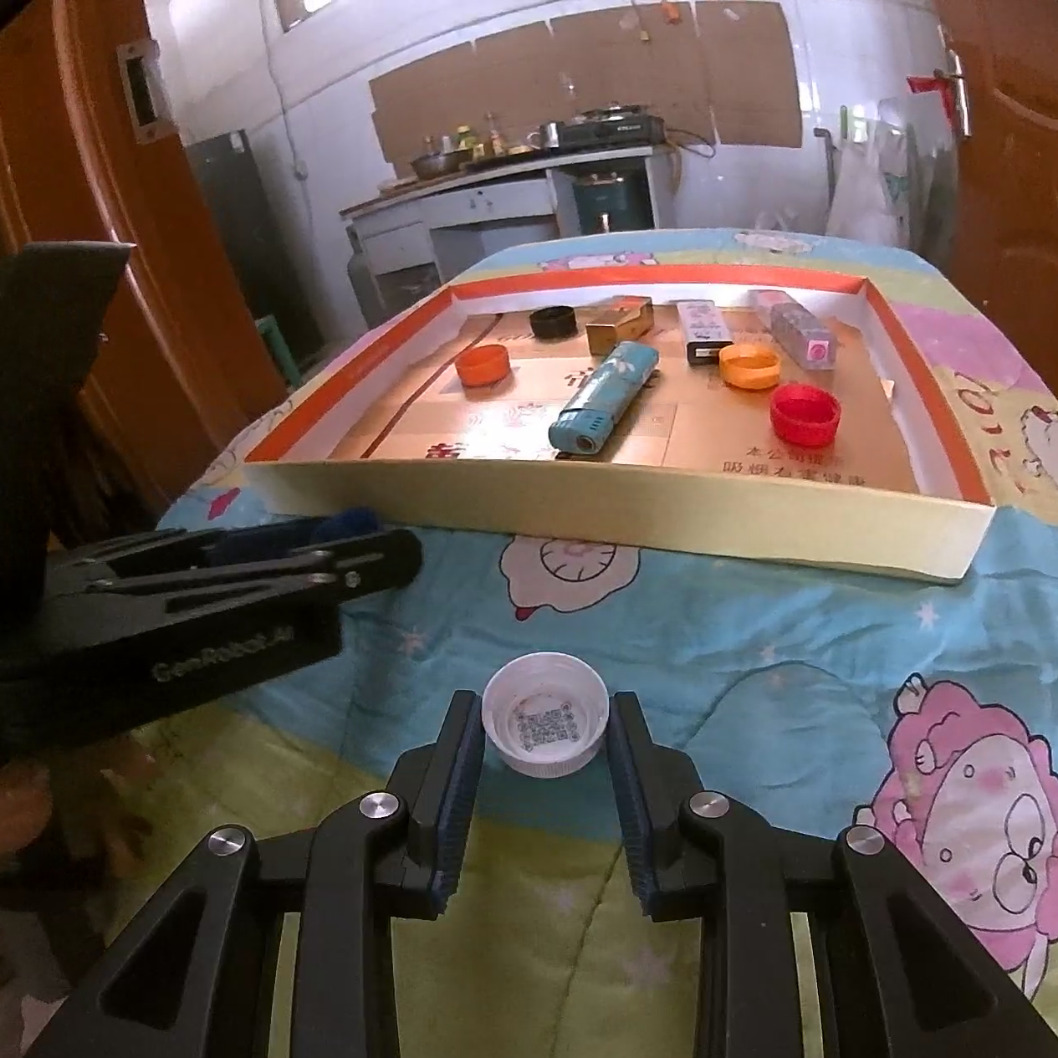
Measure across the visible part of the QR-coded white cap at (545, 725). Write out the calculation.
Actual size ≈ 3.1 cm
Opposite edges: (545, 652), (545, 778)
Apparent size = 778 - 652 = 126 px
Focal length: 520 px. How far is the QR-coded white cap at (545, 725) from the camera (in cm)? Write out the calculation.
Depth = focal length × actual size / apparent size = 520 × 3.1 / 126 = 12.8 cm
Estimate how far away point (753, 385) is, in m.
0.21
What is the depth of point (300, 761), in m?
0.14
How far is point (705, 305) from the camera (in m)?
0.27
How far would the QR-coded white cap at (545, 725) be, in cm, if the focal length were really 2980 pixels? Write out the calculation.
Depth = focal length × actual size / apparent size = 2980 × 3.1 / 126 = 73.3 cm
